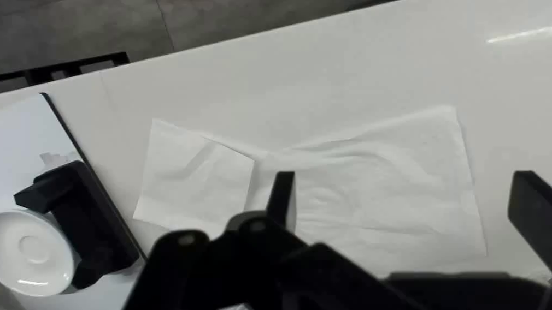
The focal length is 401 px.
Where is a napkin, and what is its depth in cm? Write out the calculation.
Location: (196, 177)
Opposite edges: (143, 171), (247, 195)
Size in the image = √((247 - 143)² + (195 - 171)²) = 107 px
Physical size ≈ 12.0 cm
Depth = focal length · physical size / size in the image = 401 · 12.0 / 107 = 45.0 cm
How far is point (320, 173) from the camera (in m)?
0.424
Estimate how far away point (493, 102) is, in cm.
38.2
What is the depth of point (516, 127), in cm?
38.6
